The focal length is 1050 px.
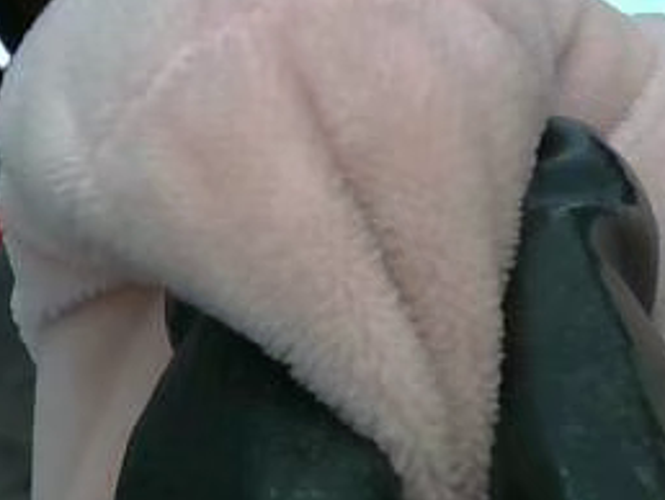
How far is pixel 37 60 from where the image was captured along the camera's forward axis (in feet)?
0.247

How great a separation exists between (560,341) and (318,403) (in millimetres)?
14

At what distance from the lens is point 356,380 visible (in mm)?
58

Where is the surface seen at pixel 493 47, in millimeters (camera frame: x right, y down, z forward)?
(11, -14, 70)

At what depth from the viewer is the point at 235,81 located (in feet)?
0.206

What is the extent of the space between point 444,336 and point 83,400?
0.061 meters

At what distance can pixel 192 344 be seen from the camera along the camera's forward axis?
67 mm

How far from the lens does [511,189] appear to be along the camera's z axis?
68mm

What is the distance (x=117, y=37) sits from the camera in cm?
6.9

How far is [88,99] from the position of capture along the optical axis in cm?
6.8

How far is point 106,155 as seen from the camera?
6.5cm

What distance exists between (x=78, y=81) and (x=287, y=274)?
0.072 feet

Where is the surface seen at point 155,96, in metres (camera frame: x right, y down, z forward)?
(-0.011, -0.010, 0.064)

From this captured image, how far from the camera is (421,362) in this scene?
0.059 m

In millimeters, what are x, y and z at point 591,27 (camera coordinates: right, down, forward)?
(27, -23, 105)

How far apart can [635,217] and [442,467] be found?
29 mm
